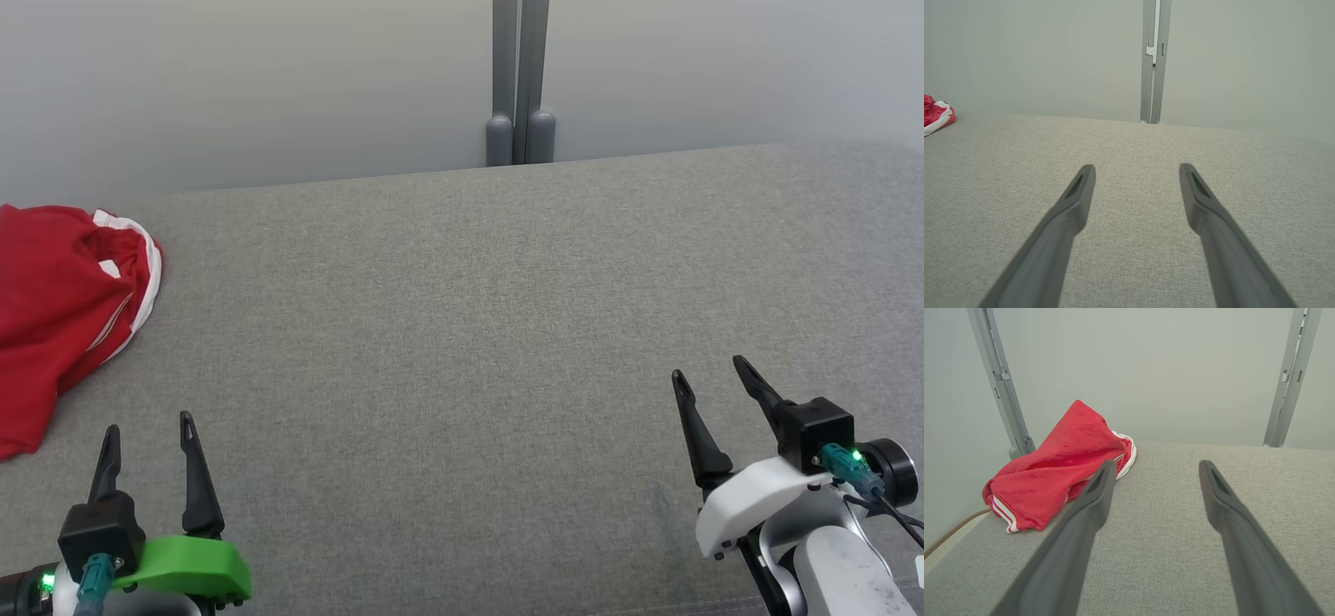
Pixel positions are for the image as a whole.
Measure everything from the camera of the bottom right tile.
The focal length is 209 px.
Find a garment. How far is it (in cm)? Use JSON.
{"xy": [1058, 479], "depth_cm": 30.0}
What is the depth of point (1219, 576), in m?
0.21
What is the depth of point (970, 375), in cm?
59.3
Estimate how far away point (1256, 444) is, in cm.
78.2
